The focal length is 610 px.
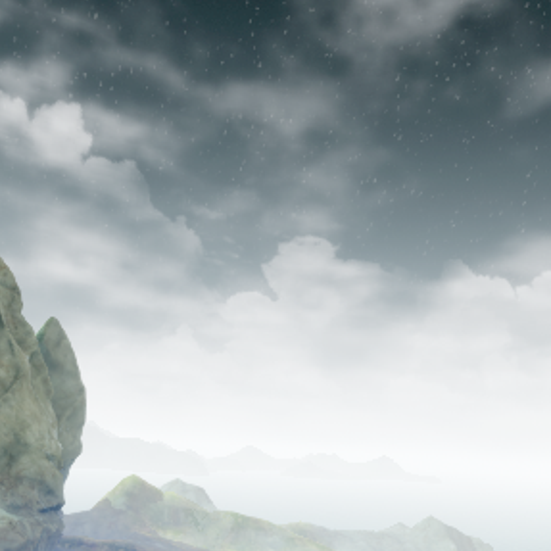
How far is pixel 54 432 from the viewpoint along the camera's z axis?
57450mm

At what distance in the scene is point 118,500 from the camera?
238 ft

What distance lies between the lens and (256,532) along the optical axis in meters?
73.1

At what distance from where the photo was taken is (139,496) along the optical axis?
243 feet

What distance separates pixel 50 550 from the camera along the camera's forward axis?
158 feet

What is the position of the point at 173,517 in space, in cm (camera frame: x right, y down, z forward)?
(-1296, 3119, 7331)

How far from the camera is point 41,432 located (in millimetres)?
53220

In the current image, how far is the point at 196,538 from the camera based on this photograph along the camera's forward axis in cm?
7093

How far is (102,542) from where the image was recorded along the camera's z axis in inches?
2262

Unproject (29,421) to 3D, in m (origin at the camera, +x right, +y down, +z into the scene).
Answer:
(-21.63, 13.35, 52.76)

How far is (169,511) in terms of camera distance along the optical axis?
7383 cm
